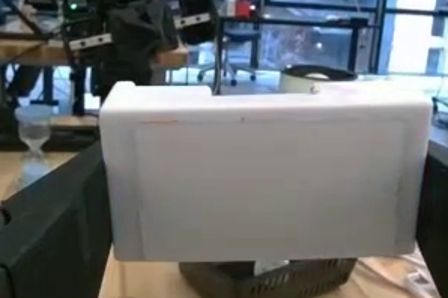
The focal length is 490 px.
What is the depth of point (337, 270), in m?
0.429
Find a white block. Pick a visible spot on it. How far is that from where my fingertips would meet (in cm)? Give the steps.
Where the fingertips would meet: at (270, 165), depth ≈ 10.9 cm
White block: at (263, 173), depth ≈ 10.9 cm
Forward = object depth - fingertip depth = 10.9 - 10.9 = 0.0 cm
Right of the fingertips ≈ -0.1 cm
Down from the fingertips ≈ 0.2 cm
Distance = √(forward² + right² + down²) = √(0.0² + (-0.1)² + 0.2²) = 0.2 cm
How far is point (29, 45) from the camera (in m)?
1.643
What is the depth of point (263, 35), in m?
4.399
